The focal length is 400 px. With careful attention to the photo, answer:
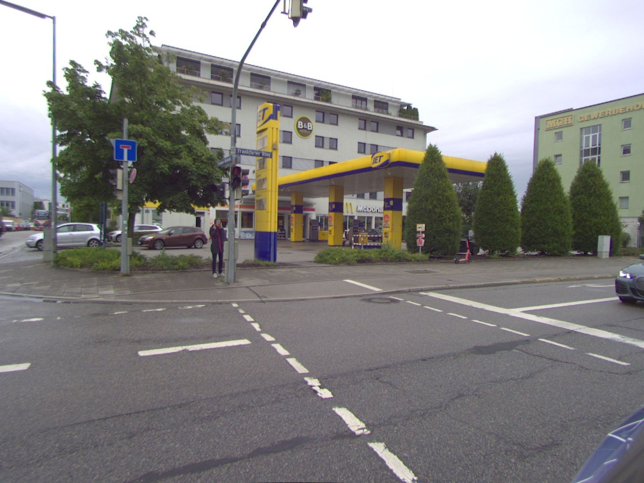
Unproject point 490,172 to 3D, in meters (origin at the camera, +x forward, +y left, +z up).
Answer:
(22.55, -9.23, 3.68)

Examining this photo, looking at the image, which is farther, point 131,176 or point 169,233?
point 169,233

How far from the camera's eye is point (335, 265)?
1533cm

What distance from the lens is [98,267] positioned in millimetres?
12184

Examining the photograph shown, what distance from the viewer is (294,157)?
44478mm

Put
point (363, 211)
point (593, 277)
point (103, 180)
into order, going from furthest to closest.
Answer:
1. point (363, 211)
2. point (593, 277)
3. point (103, 180)

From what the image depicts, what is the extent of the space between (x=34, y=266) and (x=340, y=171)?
1771cm

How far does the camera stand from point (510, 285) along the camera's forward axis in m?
12.5

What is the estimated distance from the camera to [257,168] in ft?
51.4

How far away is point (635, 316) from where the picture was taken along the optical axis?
26.7ft

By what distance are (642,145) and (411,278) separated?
186 ft

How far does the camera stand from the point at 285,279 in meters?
11.7

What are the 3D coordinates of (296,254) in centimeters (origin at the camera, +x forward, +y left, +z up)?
(2164, 141, -71)

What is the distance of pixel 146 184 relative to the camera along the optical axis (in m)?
12.8

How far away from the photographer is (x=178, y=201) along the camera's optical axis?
42.1 feet

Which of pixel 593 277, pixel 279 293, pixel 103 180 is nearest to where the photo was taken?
pixel 279 293

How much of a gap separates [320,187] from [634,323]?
92.0 feet

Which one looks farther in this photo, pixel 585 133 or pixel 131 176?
pixel 585 133

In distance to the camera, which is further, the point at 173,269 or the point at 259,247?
the point at 259,247

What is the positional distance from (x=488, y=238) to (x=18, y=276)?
20.9 m

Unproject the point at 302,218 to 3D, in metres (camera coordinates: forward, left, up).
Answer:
(37.66, 1.89, 2.06)

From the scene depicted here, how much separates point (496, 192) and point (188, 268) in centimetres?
1681

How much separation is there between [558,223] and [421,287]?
17.1 metres
